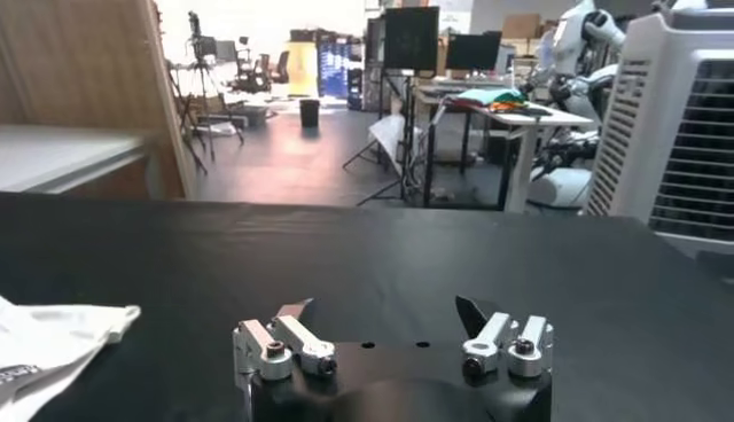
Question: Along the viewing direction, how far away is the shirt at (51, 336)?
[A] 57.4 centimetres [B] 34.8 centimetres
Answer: B

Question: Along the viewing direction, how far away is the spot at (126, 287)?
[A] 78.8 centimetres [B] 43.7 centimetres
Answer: B

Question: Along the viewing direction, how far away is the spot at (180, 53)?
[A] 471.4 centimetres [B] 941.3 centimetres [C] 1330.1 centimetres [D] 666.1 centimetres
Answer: A

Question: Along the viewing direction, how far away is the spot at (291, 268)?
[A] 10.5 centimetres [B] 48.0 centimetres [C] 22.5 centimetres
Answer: B

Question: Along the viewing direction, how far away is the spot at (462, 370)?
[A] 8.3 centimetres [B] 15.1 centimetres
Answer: B

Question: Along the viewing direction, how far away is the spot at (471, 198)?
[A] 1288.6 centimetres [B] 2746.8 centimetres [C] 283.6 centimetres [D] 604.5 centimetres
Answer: C

